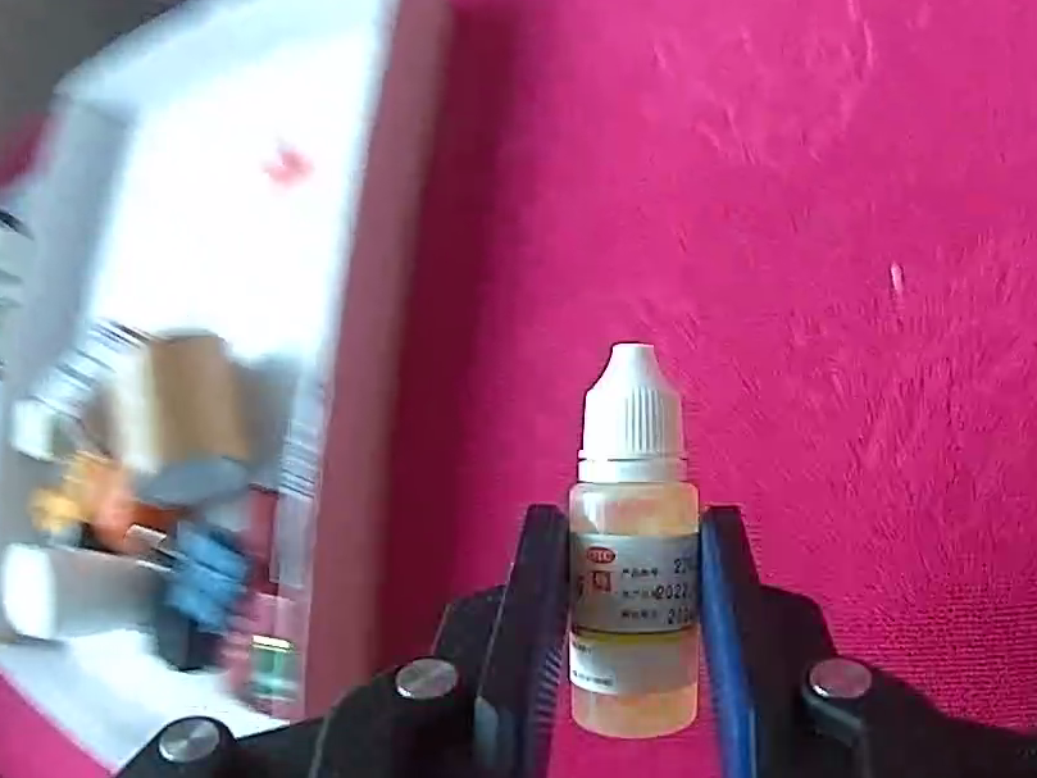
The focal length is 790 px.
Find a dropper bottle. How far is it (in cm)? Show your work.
Position in the image: (635, 644)
Endpoints: (572, 540), (696, 540)
Apparent size = 696 - 572 = 124 px
Physical size ≈ 1.8 cm
Depth = focal length · physical size / apparent size = 790 · 1.8 / 124 = 11.5 cm
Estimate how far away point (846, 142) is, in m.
0.19
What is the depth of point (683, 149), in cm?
20.8
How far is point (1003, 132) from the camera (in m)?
0.17
